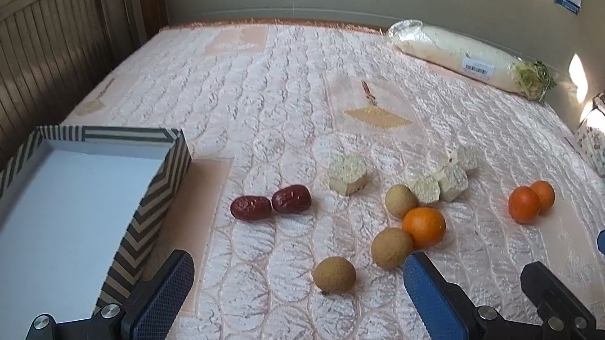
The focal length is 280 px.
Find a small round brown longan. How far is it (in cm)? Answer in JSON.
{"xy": [401, 200], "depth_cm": 19.2}
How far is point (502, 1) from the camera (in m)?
0.541
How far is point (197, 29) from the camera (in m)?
0.500
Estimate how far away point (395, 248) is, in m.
0.161
